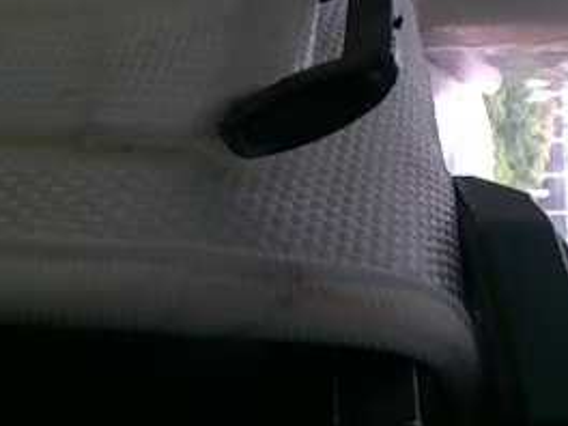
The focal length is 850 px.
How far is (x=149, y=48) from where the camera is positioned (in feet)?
0.27

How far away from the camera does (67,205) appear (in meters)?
0.06

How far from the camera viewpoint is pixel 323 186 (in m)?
0.07

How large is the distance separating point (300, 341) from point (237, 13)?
44mm

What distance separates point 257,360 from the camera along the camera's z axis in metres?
0.06

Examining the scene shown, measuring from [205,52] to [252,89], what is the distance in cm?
1.1

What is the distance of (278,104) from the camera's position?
0.222ft

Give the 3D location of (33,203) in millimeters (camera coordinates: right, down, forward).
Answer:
(-18, -1, 64)

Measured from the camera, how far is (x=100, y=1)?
0.307ft

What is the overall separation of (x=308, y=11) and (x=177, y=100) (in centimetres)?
2.6

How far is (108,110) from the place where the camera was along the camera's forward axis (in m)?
0.07

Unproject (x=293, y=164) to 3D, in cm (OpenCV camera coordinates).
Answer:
(0.1, -0.4, 6.6)

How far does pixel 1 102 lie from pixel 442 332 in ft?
0.14

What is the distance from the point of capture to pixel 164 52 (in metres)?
0.08

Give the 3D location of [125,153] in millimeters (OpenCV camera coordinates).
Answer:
(-12, -5, 67)

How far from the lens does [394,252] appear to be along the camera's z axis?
6.3cm
